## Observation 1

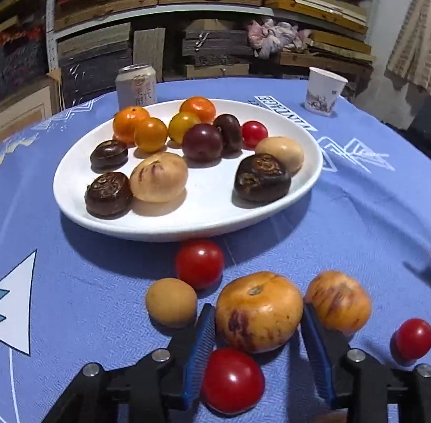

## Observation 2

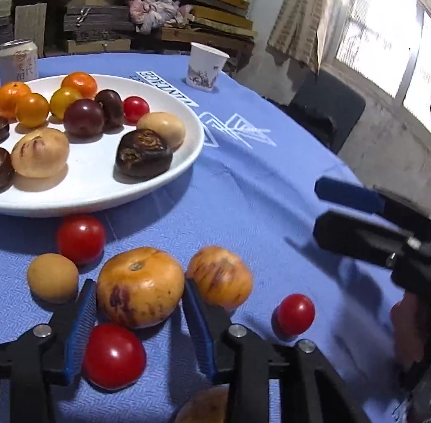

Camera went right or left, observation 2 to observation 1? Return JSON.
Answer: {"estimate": "left"}
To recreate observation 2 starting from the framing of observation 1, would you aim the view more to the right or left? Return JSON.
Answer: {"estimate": "right"}
